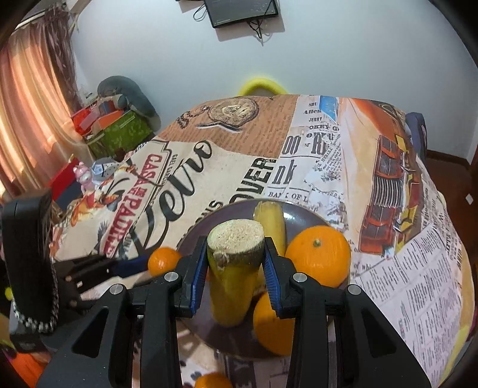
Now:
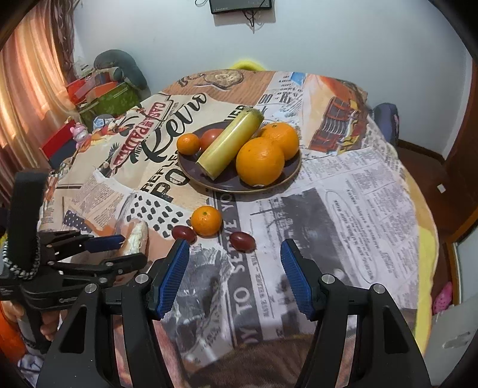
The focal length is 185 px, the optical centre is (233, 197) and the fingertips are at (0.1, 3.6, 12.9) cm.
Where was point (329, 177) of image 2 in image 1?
[383, 305]
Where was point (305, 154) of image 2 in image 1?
[354, 264]
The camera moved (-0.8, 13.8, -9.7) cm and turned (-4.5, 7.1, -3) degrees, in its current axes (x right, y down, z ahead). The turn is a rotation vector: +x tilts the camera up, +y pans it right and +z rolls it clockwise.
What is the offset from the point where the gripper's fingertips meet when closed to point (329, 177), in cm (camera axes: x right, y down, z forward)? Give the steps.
Match in image 1: (383, 305)
Lens distortion: too large to triangulate
Depth ≈ 24.2 cm
Right of the camera ≈ 13.9 cm
Down from the camera ≈ -3.0 cm
From the fingertips = (right, down, depth) − fingertips = (13.9, -3.0, 24.2) − (0.1, 3.6, 12.9) = (13.8, -6.6, 11.3) cm
Would closing now pinch that exact spot? no
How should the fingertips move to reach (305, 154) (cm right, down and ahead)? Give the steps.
Match in image 1: (354, 264)
Lens distortion: too large to triangulate
Depth ≈ 28.2 cm
Right of the camera ≈ 11.8 cm
Down from the camera ≈ -7.1 cm
From the fingertips = (right, down, depth) − fingertips = (11.8, -7.1, 28.2) − (0.1, 3.6, 12.9) = (11.7, -10.7, 15.3) cm
Would closing now pinch that exact spot? no
